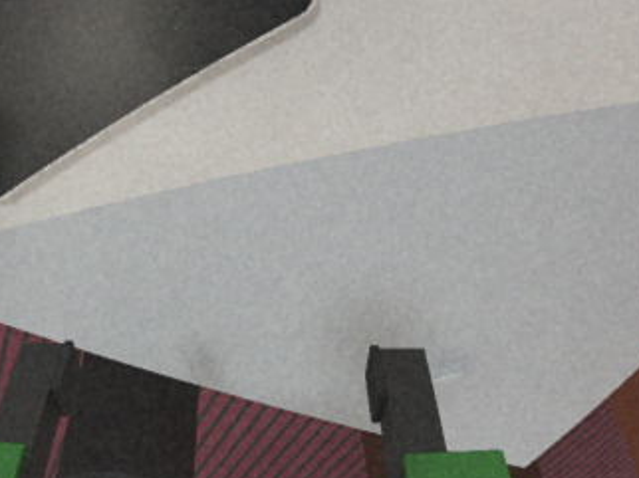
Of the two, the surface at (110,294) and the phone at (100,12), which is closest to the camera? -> phone at (100,12)
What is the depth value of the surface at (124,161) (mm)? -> 235
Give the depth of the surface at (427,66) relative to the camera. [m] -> 0.223
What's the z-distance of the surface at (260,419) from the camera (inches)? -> 68.8
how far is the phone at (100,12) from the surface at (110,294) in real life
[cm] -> 13.3
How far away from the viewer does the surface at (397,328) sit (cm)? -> 30.3
